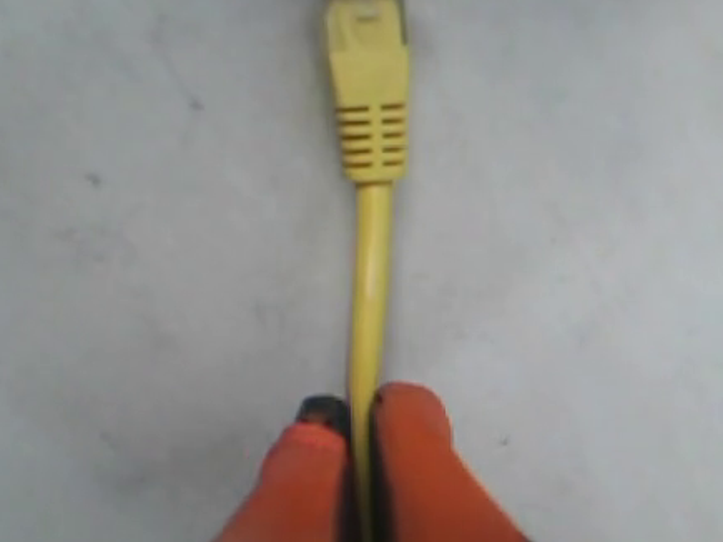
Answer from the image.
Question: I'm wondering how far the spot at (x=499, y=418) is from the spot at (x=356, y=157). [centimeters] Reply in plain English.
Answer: 6 cm

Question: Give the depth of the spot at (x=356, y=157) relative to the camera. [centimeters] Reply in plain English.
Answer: Around 12 cm.

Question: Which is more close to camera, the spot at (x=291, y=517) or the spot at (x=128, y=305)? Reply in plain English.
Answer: The spot at (x=291, y=517) is closest.

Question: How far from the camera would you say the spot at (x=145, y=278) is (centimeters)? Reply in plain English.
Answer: Its depth is about 12 cm.

